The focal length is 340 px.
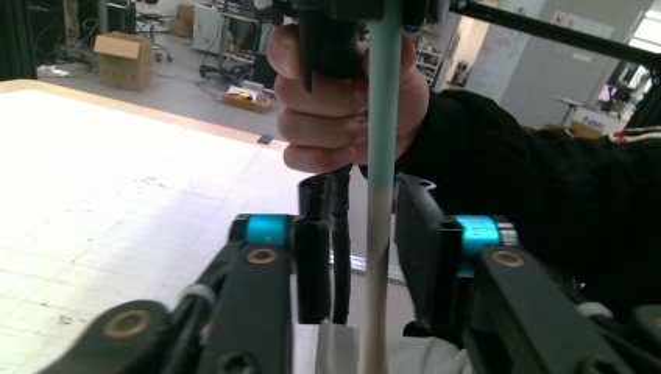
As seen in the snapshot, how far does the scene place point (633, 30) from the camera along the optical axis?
324.8cm

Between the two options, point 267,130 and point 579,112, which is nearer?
point 267,130

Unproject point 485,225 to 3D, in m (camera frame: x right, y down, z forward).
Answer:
(0.036, 0.009, 0.079)

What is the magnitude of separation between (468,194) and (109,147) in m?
0.427

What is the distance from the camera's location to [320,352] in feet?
0.782

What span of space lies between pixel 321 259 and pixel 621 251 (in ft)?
1.096

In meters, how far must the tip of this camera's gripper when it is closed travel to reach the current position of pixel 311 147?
0.075

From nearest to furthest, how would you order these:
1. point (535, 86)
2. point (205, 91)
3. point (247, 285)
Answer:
point (247, 285), point (205, 91), point (535, 86)

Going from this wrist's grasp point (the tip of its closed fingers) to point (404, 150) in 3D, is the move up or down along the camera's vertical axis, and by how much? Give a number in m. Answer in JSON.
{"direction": "up", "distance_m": 0.033}

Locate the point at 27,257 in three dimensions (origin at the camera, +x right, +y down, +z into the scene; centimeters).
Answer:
(-22.5, 5.3, 24.9)

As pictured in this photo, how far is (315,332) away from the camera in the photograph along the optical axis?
25.3cm

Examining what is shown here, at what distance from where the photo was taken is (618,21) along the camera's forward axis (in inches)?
128.96

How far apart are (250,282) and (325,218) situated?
0.026 m

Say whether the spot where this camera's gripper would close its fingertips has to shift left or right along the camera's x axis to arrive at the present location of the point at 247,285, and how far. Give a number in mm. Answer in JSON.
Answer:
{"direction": "left", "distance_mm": 25}

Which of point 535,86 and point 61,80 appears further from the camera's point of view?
point 535,86

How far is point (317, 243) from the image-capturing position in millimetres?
78

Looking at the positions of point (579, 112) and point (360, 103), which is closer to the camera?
point (360, 103)

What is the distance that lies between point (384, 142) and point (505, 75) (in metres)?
4.388

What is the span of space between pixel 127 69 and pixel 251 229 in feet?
9.988

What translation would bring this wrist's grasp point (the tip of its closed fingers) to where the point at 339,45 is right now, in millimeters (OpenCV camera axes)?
(-6, -75, 48)

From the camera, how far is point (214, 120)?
8.039ft

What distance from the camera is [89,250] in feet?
0.888

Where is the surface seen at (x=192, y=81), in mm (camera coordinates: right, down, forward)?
(-1355, -1031, 3304)

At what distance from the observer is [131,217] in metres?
0.320

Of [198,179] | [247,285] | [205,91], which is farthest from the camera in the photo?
[205,91]

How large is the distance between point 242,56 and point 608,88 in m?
3.962

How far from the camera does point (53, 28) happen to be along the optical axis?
115.18 inches
